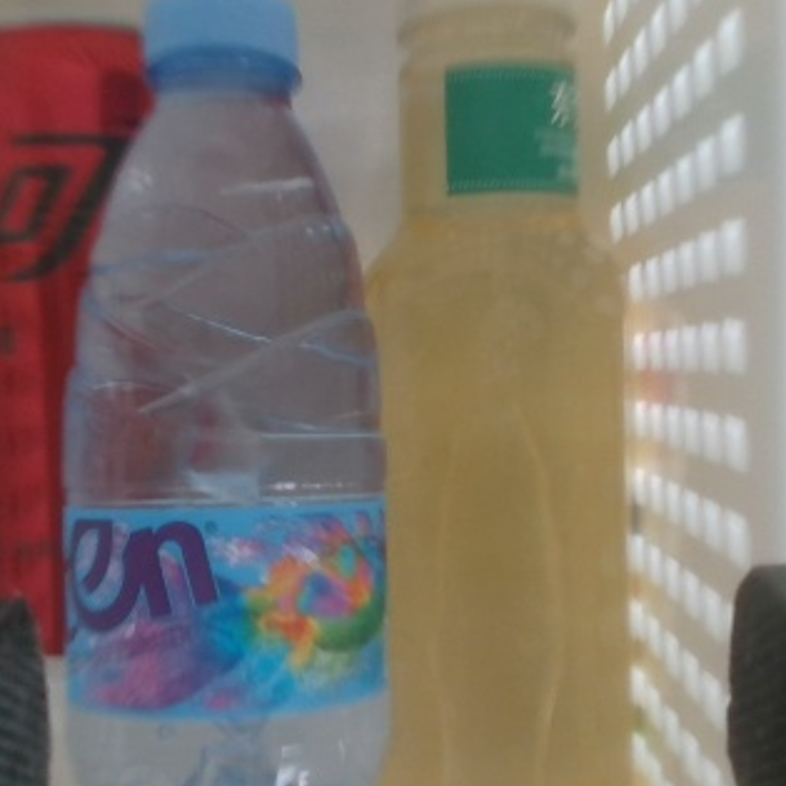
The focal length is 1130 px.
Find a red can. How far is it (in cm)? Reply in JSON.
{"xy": [48, 101], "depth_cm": 24.6}
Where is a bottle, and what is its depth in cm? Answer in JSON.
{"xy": [225, 442], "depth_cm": 20.4}
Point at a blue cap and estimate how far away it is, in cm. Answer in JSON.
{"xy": [208, 16], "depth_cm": 21.7}
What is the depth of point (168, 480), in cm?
20.4
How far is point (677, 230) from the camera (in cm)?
29.3
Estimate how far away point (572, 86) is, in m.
0.246
